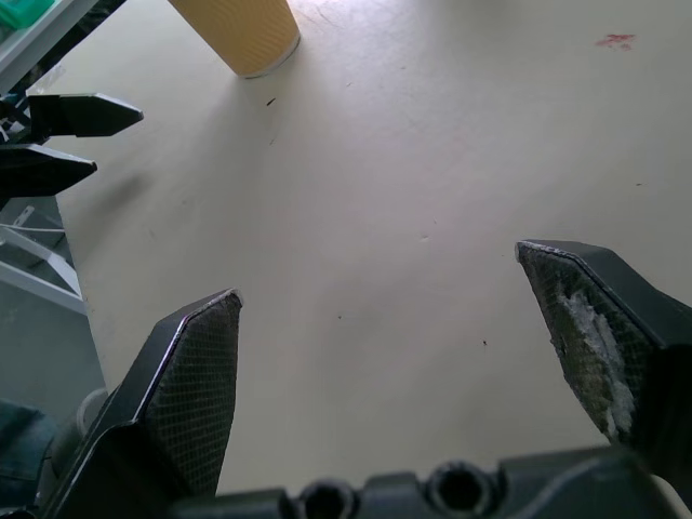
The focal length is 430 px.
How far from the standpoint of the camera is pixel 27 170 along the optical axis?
9.77 inches

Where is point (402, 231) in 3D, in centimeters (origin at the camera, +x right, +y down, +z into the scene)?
(2.4, -1.1, 16.7)

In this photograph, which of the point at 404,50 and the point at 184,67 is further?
the point at 184,67

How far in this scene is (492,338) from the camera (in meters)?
0.127

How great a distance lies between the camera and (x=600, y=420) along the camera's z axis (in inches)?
2.83

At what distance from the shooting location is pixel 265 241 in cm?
19.5

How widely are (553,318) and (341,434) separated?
0.247ft

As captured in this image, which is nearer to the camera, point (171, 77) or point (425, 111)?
point (425, 111)

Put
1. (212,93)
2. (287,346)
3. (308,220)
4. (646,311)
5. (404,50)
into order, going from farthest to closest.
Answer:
1. (212,93)
2. (404,50)
3. (308,220)
4. (287,346)
5. (646,311)

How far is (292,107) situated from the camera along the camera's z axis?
24.8 centimetres

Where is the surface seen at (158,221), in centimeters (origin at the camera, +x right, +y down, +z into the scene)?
(-10.3, -2.1, 24.0)

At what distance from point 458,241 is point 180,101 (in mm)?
253

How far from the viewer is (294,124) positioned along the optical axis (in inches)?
9.32

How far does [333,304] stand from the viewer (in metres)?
0.162

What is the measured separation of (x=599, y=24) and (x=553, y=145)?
0.073m

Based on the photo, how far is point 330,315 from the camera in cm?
15.9

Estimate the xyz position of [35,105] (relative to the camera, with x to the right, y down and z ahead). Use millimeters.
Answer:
(-197, -99, 271)

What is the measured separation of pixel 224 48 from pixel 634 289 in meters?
0.275

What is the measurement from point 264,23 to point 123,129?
4.97 inches

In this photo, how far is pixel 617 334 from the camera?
0.064 metres

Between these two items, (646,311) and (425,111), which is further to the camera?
(425,111)

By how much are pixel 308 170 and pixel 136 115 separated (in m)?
0.160

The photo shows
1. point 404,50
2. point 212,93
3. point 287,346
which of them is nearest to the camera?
point 287,346
